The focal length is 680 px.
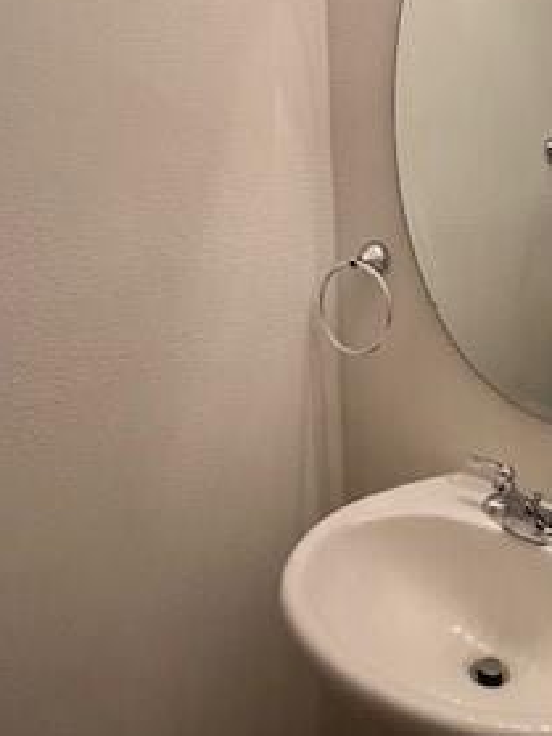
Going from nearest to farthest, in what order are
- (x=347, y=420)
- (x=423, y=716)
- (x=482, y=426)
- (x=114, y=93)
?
(x=423, y=716), (x=114, y=93), (x=482, y=426), (x=347, y=420)

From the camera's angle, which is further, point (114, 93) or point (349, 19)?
point (349, 19)

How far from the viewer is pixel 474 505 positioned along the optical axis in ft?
3.26

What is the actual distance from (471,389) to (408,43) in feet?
1.77

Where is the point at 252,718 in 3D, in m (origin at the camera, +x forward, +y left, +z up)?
(1.27, 0.03, -0.60)

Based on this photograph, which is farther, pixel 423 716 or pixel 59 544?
pixel 59 544

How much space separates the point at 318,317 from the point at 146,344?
1.09ft

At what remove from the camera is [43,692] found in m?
1.00

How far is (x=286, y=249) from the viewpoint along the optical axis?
1108 mm

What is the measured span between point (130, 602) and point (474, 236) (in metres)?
0.74

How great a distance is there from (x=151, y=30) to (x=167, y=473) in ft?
2.02

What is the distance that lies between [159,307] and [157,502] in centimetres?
29

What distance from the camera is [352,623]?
0.93m

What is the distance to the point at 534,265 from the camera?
3.09 feet

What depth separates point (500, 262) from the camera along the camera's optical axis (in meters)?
0.98

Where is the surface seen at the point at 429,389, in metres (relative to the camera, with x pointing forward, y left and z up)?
(1.09, -0.25, -0.03)

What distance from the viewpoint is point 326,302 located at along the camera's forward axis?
3.91ft

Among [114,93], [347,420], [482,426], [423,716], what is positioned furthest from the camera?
[347,420]

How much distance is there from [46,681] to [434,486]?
590 mm

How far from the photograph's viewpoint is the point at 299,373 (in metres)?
1.19

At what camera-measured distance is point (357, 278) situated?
3.81ft

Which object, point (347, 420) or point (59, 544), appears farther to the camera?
point (347, 420)

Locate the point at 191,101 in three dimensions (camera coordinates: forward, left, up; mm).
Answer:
(936, 113, 374)
